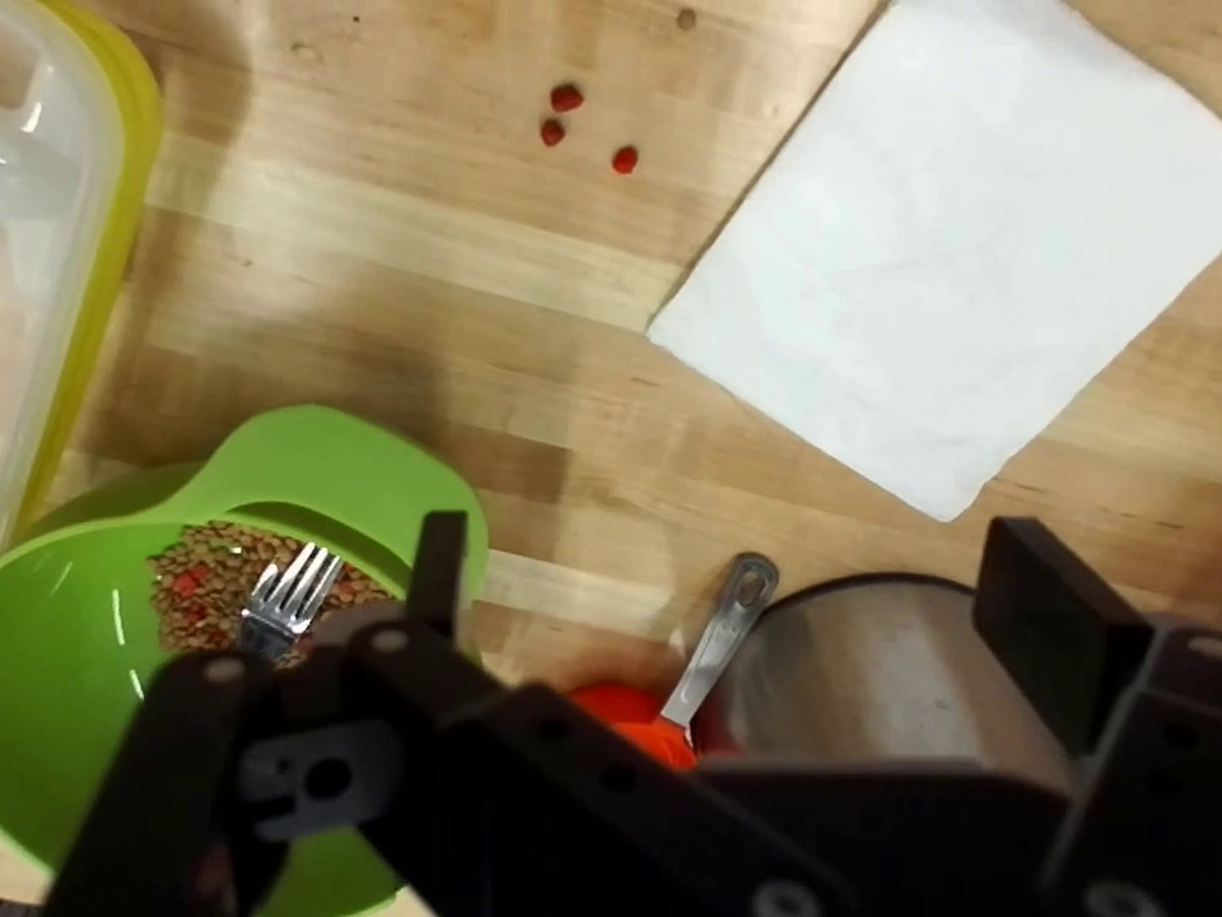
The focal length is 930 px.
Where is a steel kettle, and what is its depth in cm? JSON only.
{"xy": [873, 670], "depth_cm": 34.4}
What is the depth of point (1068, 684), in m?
0.134
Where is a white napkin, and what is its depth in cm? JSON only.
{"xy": [971, 242], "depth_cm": 31.6}
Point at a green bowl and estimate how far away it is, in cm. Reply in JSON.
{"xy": [29, 664], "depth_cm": 34.5}
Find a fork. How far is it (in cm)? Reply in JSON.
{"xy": [293, 595], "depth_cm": 37.2}
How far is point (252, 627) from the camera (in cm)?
37.9
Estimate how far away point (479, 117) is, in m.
0.304
